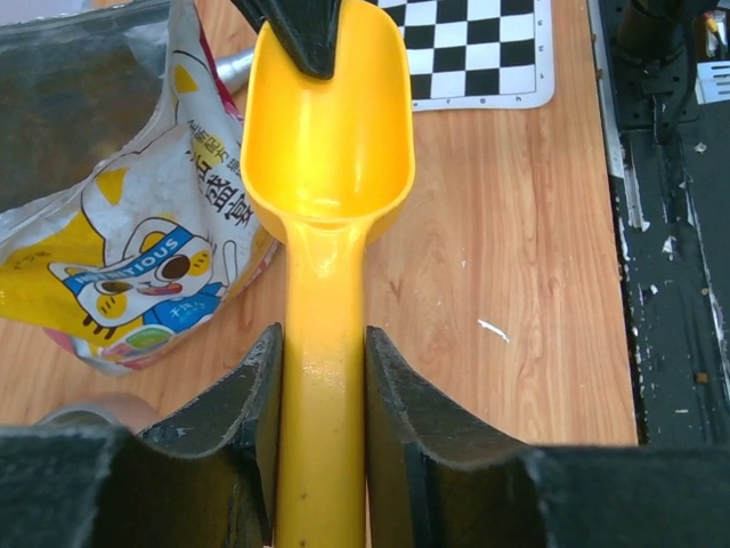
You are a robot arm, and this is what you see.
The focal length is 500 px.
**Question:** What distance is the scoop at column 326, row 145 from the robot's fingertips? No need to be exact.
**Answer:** 8 centimetres

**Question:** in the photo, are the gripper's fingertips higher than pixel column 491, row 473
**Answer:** yes

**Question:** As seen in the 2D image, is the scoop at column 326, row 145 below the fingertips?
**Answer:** no

